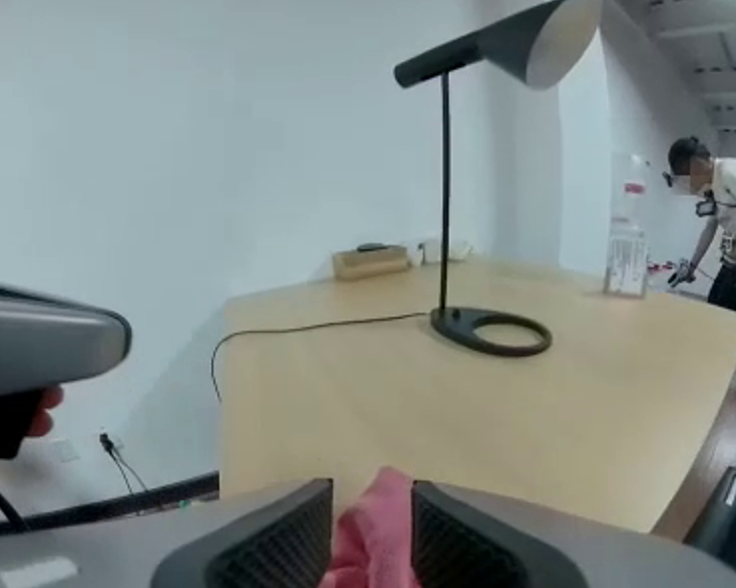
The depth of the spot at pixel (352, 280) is 0.965 m.
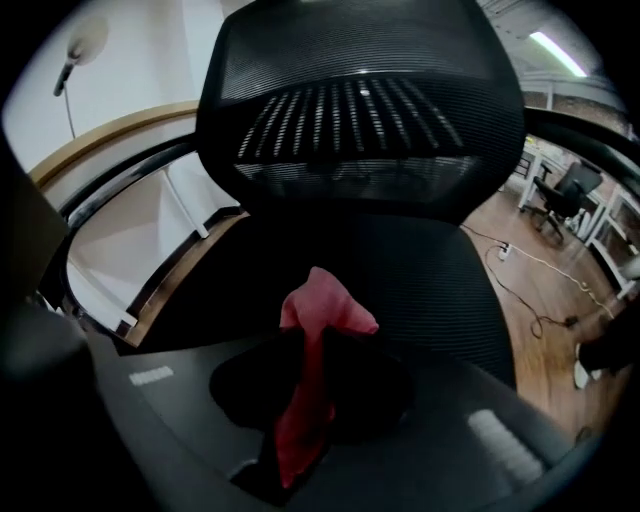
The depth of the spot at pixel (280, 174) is 0.234 m.
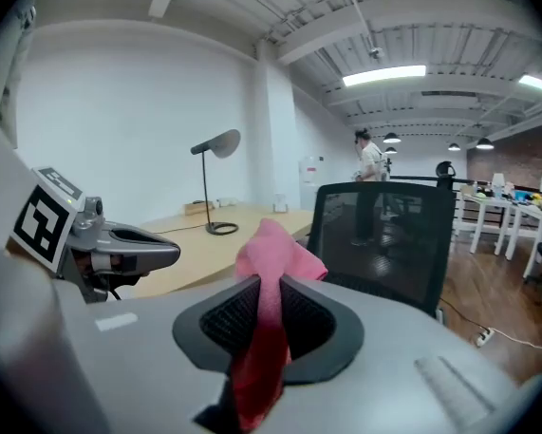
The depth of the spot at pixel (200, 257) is 0.485 m.
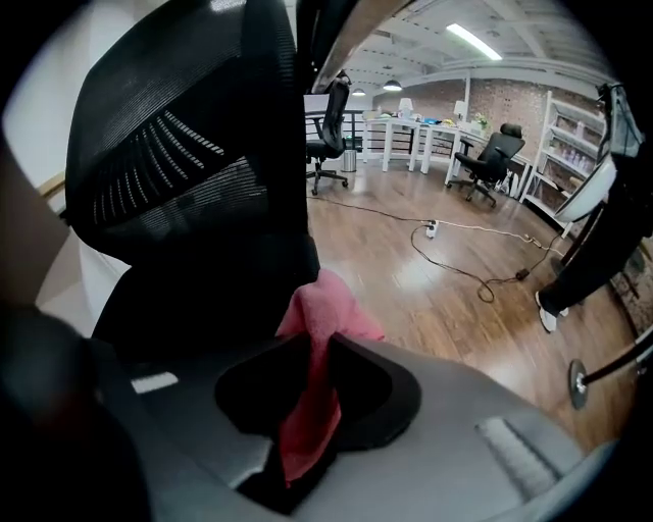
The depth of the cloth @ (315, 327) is 0.103 m.
